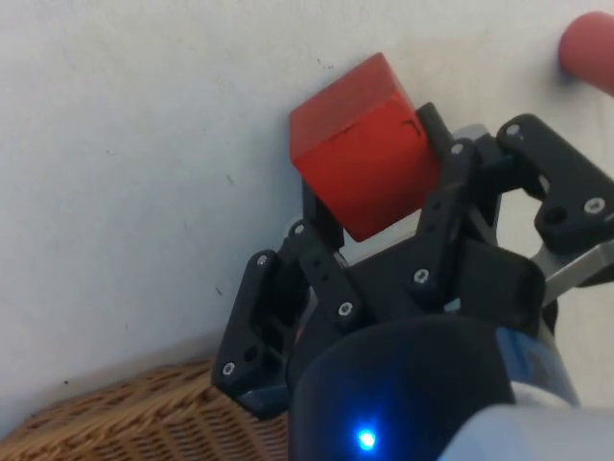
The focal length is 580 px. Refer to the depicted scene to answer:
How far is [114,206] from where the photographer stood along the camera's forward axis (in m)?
0.294

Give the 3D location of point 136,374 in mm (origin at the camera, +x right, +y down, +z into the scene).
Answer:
(-104, 80, 353)

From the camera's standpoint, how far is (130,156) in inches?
11.05

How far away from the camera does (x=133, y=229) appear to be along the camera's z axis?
0.989ft

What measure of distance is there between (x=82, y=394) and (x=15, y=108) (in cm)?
17.9

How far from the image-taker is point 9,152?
276 mm

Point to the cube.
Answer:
(360, 144)

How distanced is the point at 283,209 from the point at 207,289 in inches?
2.56

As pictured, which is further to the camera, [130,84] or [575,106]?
[575,106]

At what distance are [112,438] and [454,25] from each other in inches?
10.06

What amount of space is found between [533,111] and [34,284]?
272 millimetres

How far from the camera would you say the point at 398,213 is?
22.8 centimetres

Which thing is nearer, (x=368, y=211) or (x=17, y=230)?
(x=368, y=211)

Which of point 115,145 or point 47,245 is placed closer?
point 115,145

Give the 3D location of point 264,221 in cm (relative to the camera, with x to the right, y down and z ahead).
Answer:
(-2.3, -1.0, 30.5)

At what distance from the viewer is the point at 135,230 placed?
11.90 inches

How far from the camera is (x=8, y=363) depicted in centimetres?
34.2

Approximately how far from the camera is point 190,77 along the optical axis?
26.4 centimetres
